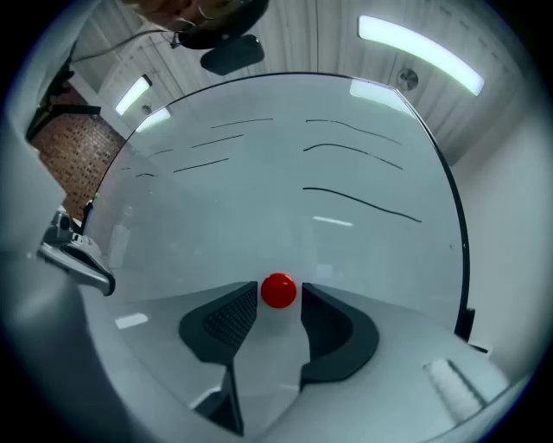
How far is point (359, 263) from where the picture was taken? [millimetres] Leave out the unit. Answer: 136
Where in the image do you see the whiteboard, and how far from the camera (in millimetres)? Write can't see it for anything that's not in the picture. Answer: (285, 217), 158 mm
